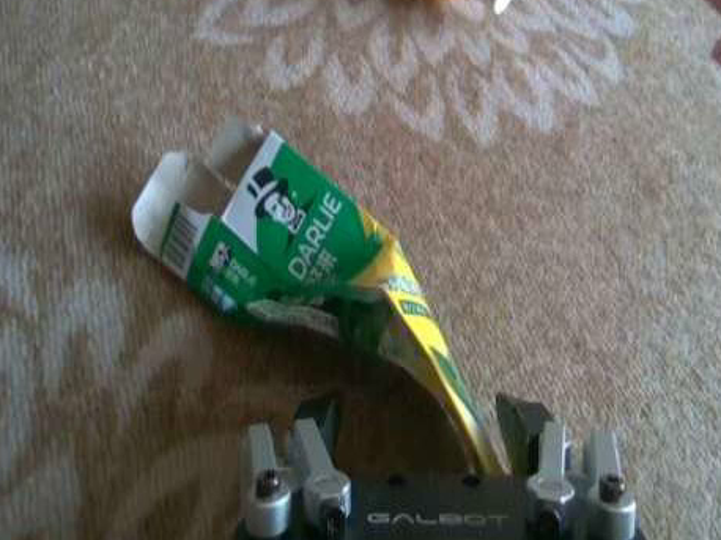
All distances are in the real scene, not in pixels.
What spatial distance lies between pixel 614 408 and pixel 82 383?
0.261 meters

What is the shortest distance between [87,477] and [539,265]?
0.239 m

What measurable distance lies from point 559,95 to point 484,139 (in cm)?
6.9

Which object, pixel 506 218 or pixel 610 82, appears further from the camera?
pixel 610 82

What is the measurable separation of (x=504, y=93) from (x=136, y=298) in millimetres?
250

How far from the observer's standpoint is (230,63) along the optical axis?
355 millimetres

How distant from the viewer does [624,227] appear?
300 mm

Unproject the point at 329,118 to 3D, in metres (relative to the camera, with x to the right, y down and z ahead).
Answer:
(-0.019, -0.074, 0.330)

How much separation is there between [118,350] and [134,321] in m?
0.012

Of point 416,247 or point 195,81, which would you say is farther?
point 195,81

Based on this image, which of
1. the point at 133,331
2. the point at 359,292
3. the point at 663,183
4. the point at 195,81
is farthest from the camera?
the point at 195,81

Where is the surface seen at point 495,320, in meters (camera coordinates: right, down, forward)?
(0.072, 0.020, 0.269)

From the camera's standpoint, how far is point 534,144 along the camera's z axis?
1.073 feet

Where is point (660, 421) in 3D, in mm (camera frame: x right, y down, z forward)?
(151, 57, 248)

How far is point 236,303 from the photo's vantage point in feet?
0.848

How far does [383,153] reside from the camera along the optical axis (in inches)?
12.56

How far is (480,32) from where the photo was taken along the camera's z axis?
0.374 m

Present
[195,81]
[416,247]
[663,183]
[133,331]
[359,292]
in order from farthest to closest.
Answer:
[195,81] > [663,183] > [416,247] > [133,331] > [359,292]

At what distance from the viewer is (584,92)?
35.2 cm

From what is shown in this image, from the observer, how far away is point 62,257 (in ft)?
0.924

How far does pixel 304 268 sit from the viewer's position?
24.8 centimetres

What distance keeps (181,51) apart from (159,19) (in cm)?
3.1

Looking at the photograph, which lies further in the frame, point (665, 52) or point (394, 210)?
point (665, 52)
